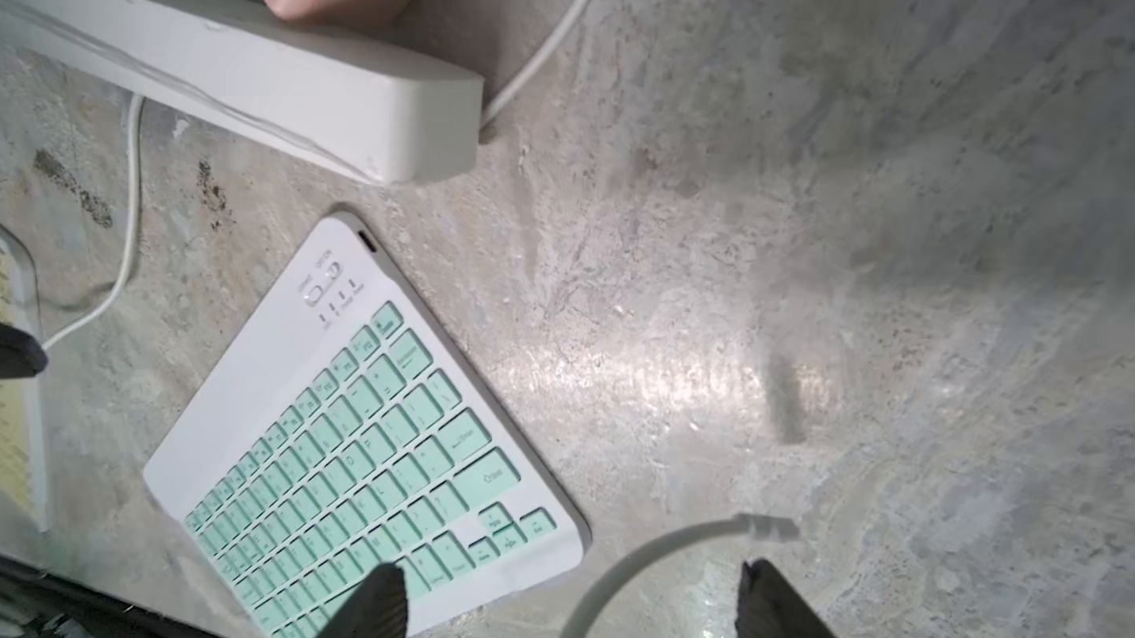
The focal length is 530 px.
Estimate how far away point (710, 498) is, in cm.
17.5
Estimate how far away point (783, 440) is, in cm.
15.9
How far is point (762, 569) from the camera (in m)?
0.089
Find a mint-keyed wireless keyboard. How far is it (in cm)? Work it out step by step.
Location: (340, 456)
Endpoints: (239, 333), (451, 618)
Span in the image = sqrt((451 - 239)^2 + (618 - 333)^2) = 355 px
True span: about 15.2 cm
Distance from the camera = focal length * true span / span in the image = 530 * 15.2 / 355 = 22.7 cm
